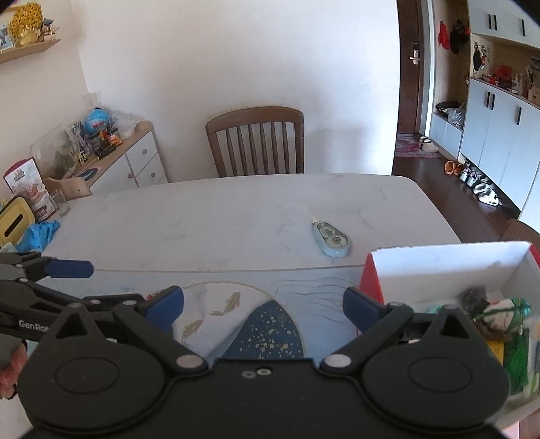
[request] Which of these two is further from the camera: the surface at column 354, row 267, the surface at column 320, row 217?
[reply] surface at column 320, row 217
[request] please estimate depth for the surface at column 285, row 284
Answer in cm. Leave out the unit.
[reply] 36.5
[request] I want to know how far the surface at column 327, row 230 is from the surface at column 285, row 284. Answer in cm. Leave out the unit.
[reply] 12.4
[request] Find the distance between the surface at column 351, row 251 and the camera. Answer in cm. Leave out the unit.
[reply] 39.6
[request] Depth ordering question: the surface at column 421, row 101 in front of the surface at column 370, row 143 relative to the camera?
[reply] No.
[request] What distance separates the surface at column 327, row 230 from the camera? Answer in cm. Leave out the unit.
[reply] 42.1
